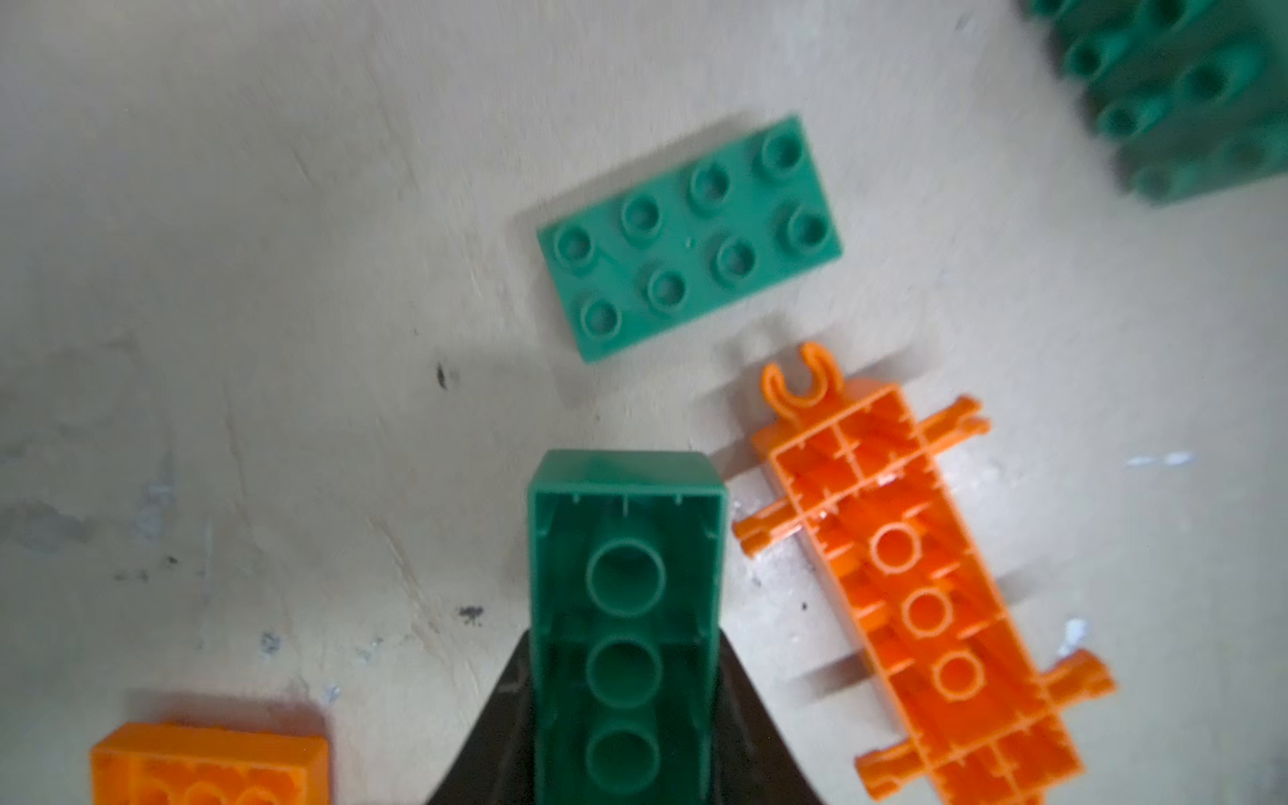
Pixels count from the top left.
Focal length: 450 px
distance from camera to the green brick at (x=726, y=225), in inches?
4.0 inches

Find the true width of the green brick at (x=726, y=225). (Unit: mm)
31 millimeters

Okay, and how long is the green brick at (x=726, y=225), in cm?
6.3 centimeters

